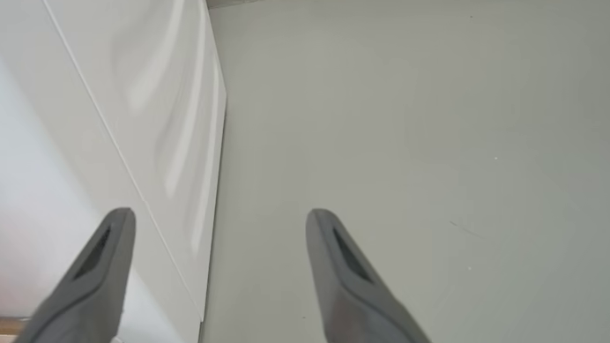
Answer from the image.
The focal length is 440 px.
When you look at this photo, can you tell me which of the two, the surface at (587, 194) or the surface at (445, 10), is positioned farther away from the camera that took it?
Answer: The surface at (445, 10).
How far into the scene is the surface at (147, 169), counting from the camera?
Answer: About 29.3 cm.
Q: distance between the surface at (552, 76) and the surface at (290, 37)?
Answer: About 35.9 cm.
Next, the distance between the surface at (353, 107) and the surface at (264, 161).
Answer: About 14.5 cm.
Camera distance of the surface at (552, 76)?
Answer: About 61.3 cm.
